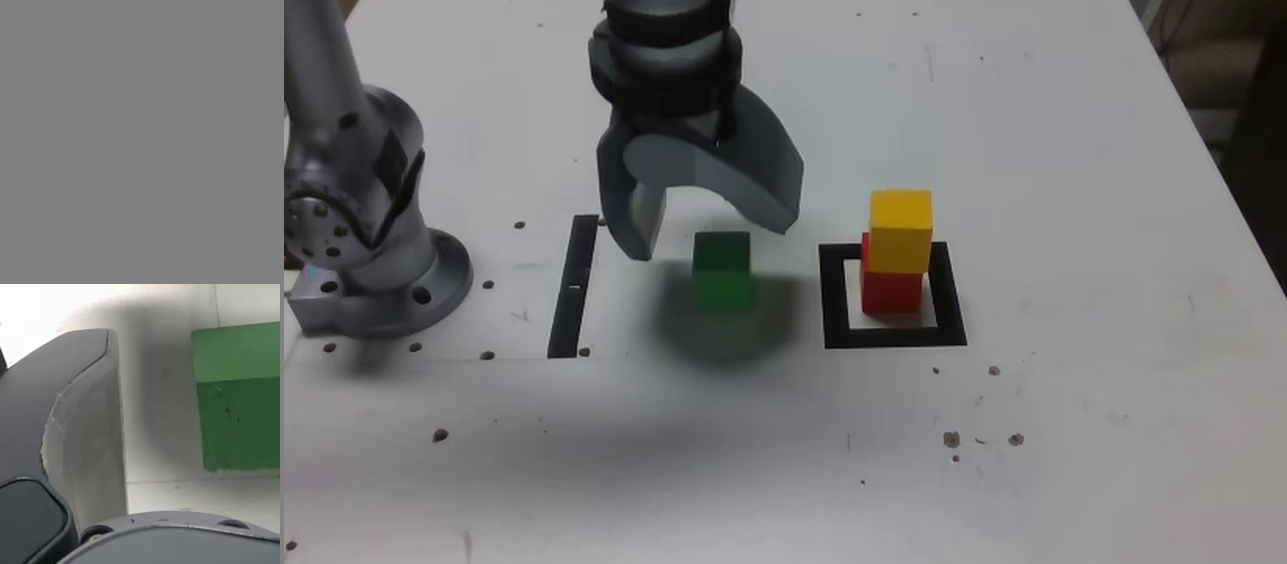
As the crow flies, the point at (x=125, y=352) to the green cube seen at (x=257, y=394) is 61 mm.
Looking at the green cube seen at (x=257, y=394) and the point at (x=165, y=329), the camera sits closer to the green cube seen at (x=257, y=394).
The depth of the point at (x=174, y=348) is 184 mm.
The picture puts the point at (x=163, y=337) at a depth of 182 mm.
